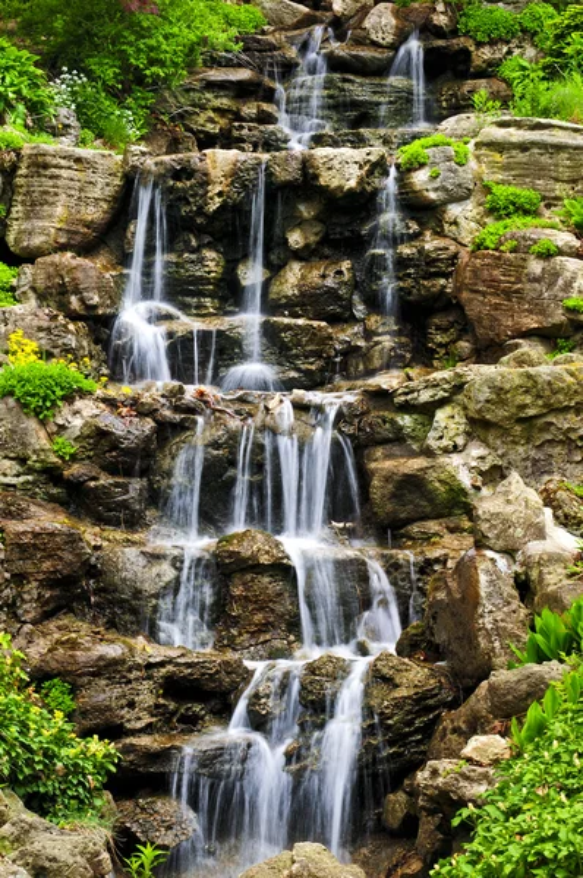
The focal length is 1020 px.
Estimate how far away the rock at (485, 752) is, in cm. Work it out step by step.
Edges: (460, 752), (510, 749)
Actual size ≈ 35.5 cm
Size in the image = √((510 - 460)² + (752 - 749)²) = 50 px
Depth = focal length · actual size / size in the image = 1020 · 35.5 / 50 = 724.2 cm
